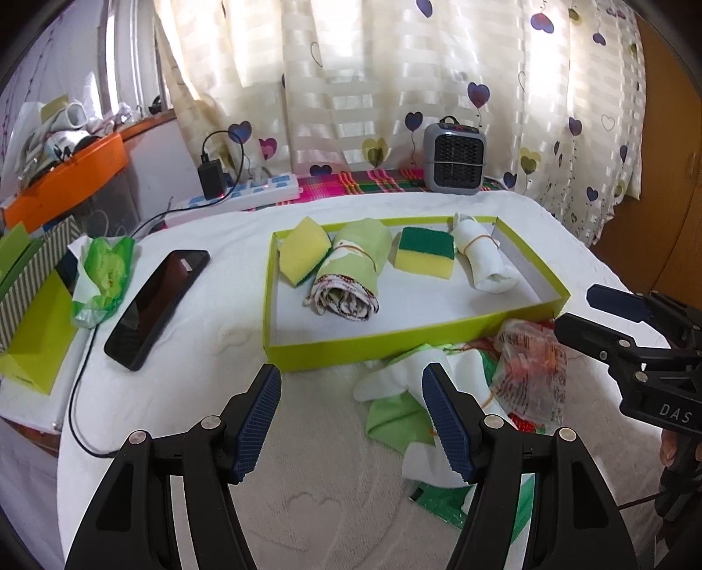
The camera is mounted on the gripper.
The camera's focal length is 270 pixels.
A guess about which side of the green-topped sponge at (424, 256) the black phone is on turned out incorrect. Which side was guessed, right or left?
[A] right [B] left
[A]
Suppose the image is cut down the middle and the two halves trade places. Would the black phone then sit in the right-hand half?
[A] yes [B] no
[A]
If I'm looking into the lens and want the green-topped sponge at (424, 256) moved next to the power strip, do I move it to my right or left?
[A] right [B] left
[A]
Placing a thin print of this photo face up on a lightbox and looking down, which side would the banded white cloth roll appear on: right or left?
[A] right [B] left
[A]
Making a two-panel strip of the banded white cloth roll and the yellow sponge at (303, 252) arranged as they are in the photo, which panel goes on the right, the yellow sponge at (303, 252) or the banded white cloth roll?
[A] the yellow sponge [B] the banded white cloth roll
[B]
